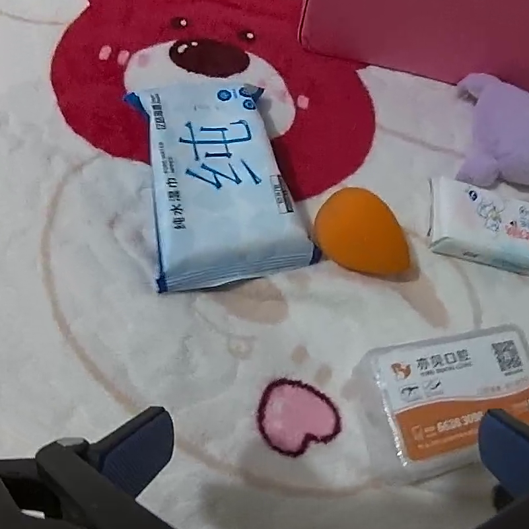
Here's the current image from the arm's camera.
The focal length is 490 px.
- Measured against the blue wet-wipe pack seen at (222,195), does the orange egg-shaped sponge sit left or right in the frame?
- Right
- right or left: to end up in the horizontal centre of the frame, which way does the orange label move?
- Left
- Would the orange egg-shaped sponge be too wide for fingers opened to 0.05 meters? True or false?
- False
- Compared with the orange egg-shaped sponge, which side is the small tissue pack seen at (493,228) on in the image, left or right?
- Right
- Relative to the orange egg-shaped sponge, is the open pink box seen at (450,16) on the left or the right in the image?
- Right
- In the image, to move the blue wet-wipe pack seen at (222,195) to the orange label, is the direction down or up?
- Down
- To be placed on the orange egg-shaped sponge, does the open pink box seen at (450,16) have to go down or up in the frame?
- Down
